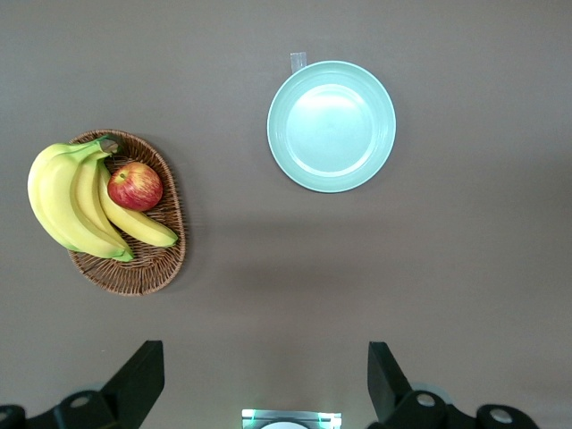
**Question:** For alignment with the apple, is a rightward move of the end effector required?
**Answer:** no

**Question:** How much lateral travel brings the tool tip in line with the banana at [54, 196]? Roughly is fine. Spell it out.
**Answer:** left thirty-one centimetres

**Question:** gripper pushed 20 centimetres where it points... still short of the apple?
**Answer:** yes

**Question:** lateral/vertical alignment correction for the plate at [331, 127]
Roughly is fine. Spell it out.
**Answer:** right eight centimetres, up seventeen centimetres

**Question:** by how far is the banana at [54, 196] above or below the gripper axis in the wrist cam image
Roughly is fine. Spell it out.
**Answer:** up seven centimetres

